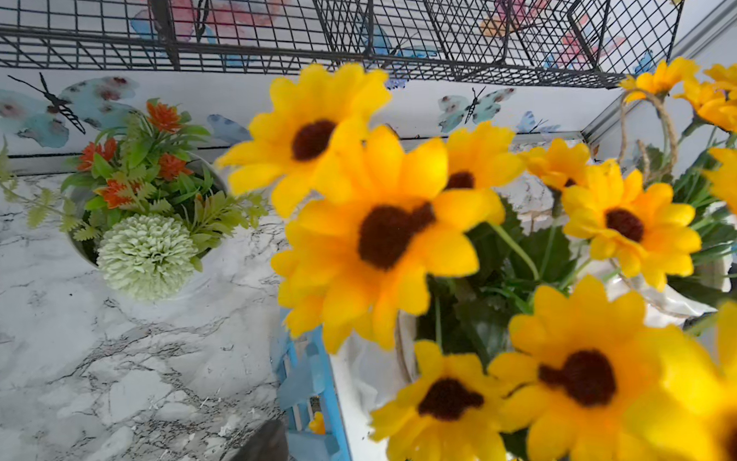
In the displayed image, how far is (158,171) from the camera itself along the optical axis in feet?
1.10

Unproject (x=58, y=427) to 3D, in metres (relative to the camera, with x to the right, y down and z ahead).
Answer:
(-0.283, 0.171, 0.388)

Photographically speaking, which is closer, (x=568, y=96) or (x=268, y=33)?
(x=268, y=33)

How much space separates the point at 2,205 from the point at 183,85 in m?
0.22

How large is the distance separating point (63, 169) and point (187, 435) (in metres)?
0.32

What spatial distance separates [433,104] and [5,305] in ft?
1.84

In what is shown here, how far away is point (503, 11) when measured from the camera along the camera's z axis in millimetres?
439

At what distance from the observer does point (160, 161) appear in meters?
0.34

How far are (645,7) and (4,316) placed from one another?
867 millimetres

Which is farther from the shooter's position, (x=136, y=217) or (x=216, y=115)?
(x=216, y=115)

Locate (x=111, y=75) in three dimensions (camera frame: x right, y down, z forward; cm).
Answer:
(-26.4, -15.2, 42.3)

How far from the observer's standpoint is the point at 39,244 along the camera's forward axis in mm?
443

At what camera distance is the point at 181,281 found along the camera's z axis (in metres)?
0.32

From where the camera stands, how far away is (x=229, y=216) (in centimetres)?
35.8

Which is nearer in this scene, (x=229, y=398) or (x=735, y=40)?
(x=229, y=398)

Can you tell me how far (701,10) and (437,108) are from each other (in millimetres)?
458

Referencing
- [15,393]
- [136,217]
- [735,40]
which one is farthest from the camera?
[735,40]

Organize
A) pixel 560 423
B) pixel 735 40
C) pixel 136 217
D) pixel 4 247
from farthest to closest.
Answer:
pixel 735 40 → pixel 4 247 → pixel 136 217 → pixel 560 423

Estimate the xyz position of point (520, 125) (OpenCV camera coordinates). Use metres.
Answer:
(0.318, -0.204, 0.726)

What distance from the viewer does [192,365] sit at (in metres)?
0.43

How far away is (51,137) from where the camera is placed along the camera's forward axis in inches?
18.66

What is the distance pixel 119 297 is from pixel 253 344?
148mm

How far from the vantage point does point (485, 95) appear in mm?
612
